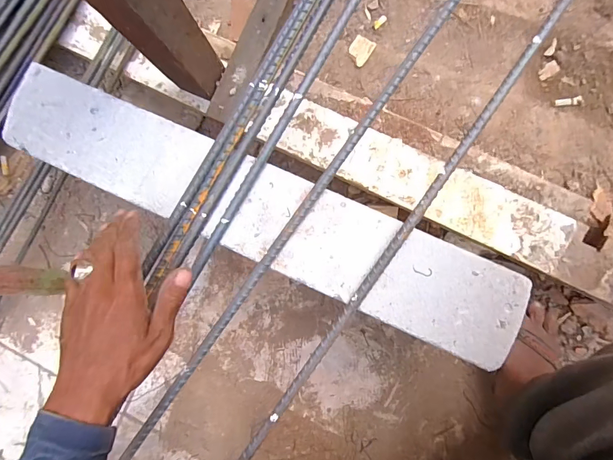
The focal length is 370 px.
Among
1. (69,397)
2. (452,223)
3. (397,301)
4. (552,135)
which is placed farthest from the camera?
(552,135)

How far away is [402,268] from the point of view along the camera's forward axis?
14.84 inches

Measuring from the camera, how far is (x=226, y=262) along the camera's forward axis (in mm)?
589

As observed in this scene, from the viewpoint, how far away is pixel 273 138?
383 millimetres

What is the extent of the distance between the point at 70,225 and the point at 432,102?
627 millimetres

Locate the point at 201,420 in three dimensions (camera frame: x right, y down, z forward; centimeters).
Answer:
(-16.5, 29.8, 58.1)

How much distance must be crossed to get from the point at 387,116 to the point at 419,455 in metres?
0.498

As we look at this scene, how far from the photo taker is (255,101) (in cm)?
37.8

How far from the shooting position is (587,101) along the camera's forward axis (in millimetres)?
575

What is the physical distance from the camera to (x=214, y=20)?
61.6cm

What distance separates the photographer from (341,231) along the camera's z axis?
1.261 ft

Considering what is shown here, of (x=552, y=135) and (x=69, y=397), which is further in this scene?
(x=552, y=135)

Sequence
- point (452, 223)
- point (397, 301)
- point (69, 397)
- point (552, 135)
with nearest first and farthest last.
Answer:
point (69, 397), point (397, 301), point (452, 223), point (552, 135)

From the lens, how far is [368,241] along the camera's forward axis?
1.253 feet

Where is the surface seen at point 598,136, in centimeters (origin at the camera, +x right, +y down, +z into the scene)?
(43.4, -13.9, 56.7)

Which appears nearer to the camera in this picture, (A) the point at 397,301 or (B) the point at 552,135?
(A) the point at 397,301

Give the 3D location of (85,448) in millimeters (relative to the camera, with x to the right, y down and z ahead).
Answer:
(-158, 156, 263)

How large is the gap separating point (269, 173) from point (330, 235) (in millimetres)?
92

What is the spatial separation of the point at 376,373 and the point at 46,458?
1.405 feet

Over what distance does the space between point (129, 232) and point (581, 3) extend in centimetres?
72.1

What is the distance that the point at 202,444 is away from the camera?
0.584 m

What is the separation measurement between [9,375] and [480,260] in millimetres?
779

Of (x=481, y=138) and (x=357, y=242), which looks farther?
(x=481, y=138)
